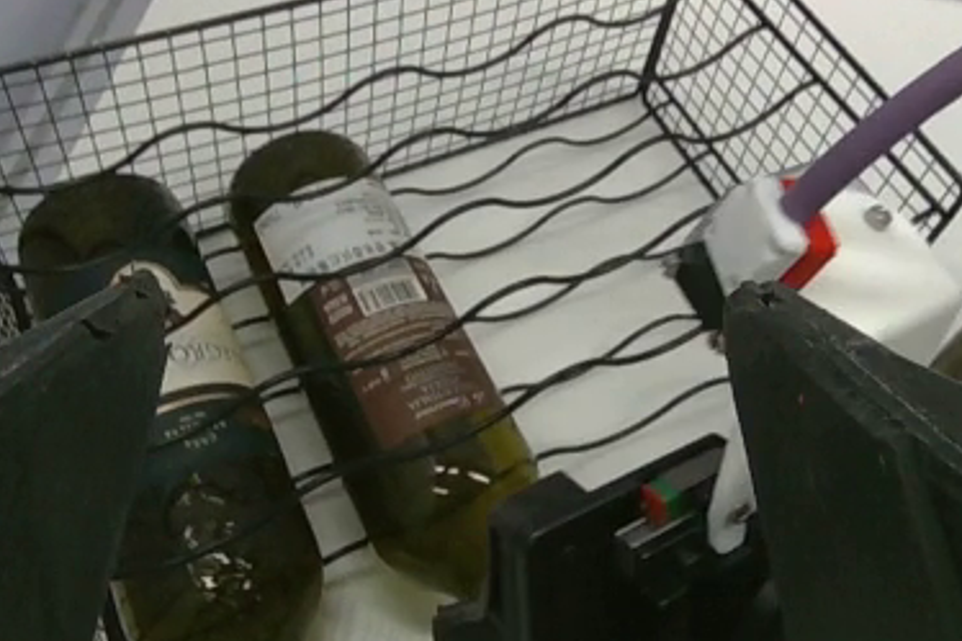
are my fingertips right of the bottle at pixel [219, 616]? Return JSON. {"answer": true}
Horizontally in the frame, is the hand to the right or left of the label? Return JSON. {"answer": "right"}
Compared with the label, is the bottle down or up in the picture? Return JSON. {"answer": "down"}
